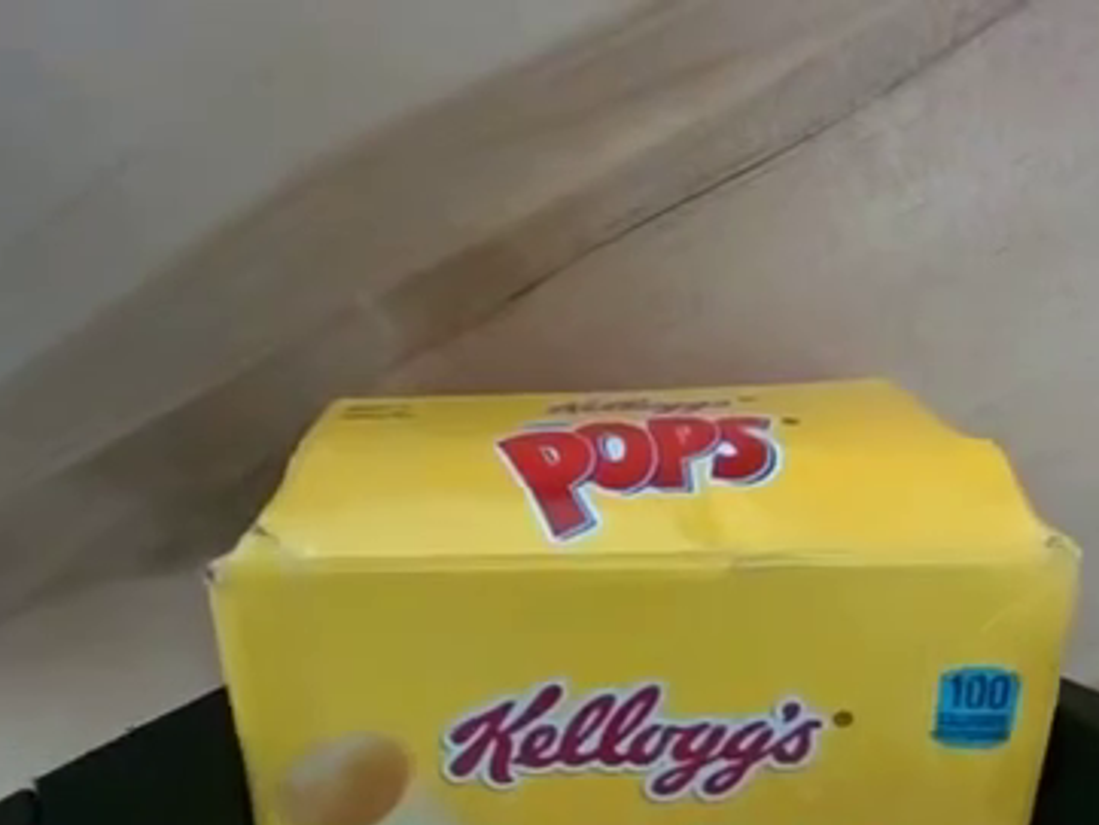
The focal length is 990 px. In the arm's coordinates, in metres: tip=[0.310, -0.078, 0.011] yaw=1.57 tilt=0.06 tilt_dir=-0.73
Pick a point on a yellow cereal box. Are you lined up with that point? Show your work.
Yellow cereal box: at (643, 634)
Going straight down, the gripper lands at: (663, 708)
Gap right in the image ≈ -0.004 m
Gap up in the image ≈ 0.023 m
Image right, in the arm's axes = (cos(yaw), sin(yaw)) = (cos(1.57), sin(1.57)) = (0.001, 1.000)
Image up, in the arm's axes = (-sin(yaw), cos(yaw)) = (-1.000, 0.001)
Move = gap right * image right + gap up * image up = -0.004 * (0.001, 1.000) + 0.023 * (-1.000, 0.001) = (-0.023, -0.004) m
Goal = tip + move = (0.310, -0.078) + (-0.023, -0.004) = (0.287, -0.082) m
Distance to move = sqrt((-0.023)^2 + (-0.004)^2) = 0.023 m
Lined up (within 0.02 m)? 0.023 >= 0.02, so no
